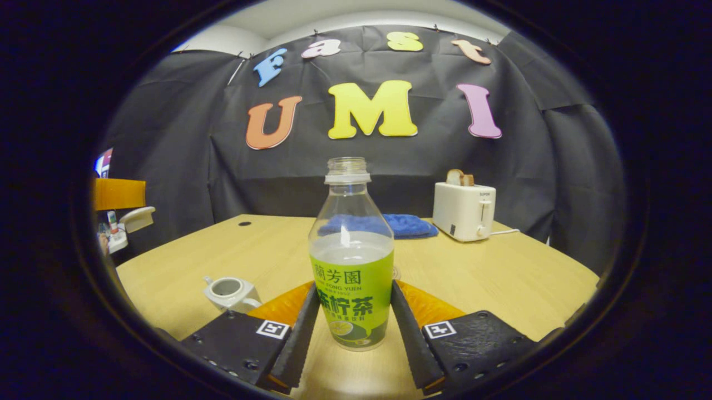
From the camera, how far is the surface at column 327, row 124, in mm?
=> 663 millimetres
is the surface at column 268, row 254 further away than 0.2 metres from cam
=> yes
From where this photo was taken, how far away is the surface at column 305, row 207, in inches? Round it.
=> 28 inches
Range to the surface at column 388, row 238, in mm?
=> 113 millimetres
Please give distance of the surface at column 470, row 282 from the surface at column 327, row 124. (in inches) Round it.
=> 30 inches
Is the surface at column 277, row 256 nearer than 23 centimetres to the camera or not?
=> no
